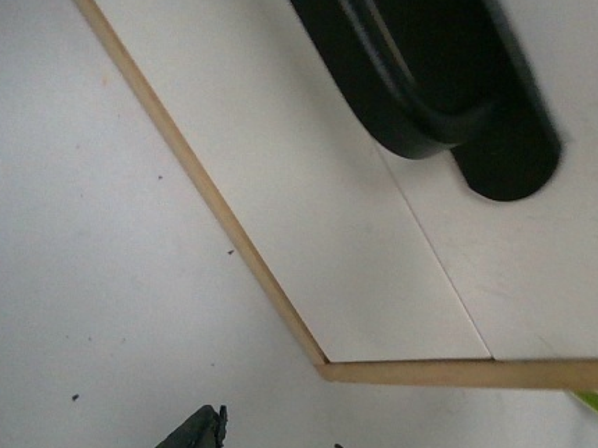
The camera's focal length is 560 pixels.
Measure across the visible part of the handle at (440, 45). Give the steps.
Real size ~ 3.7 cm
Edges: (345, 98), (492, 17)
Size in pixels = sqrt((492 - 345)**2 + (98 - 17)**2) = 168 px
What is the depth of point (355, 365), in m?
0.250
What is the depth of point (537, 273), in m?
0.152
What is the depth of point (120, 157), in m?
0.235
